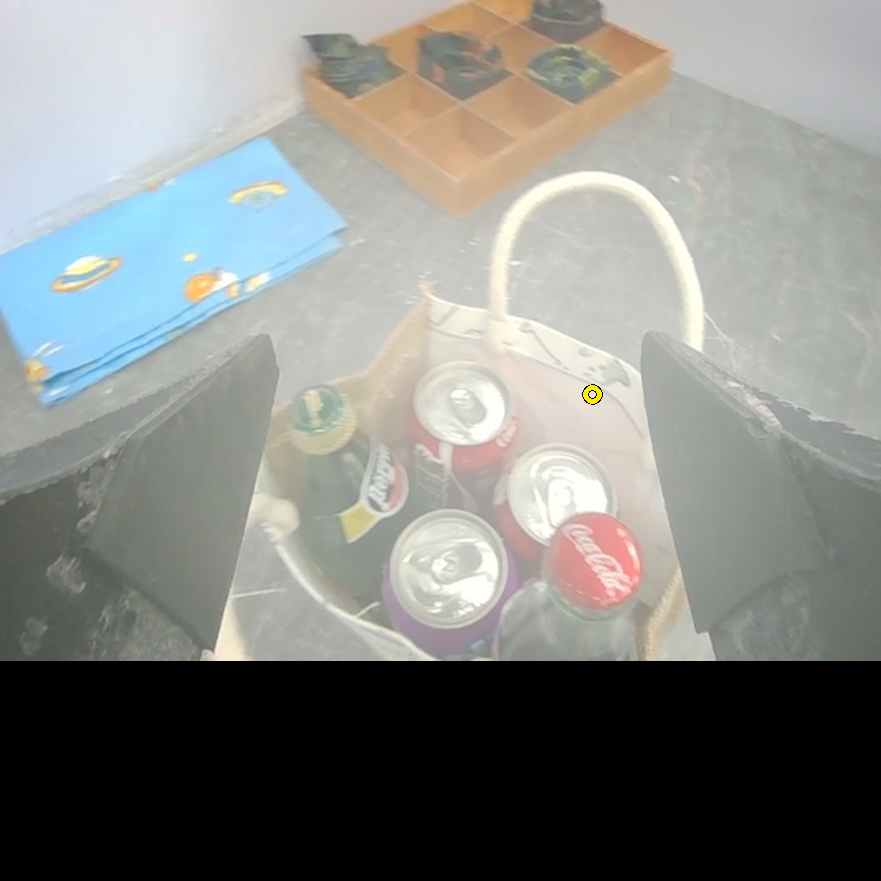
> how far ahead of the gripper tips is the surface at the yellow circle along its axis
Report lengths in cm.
~9.3 cm
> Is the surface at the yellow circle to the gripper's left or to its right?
right
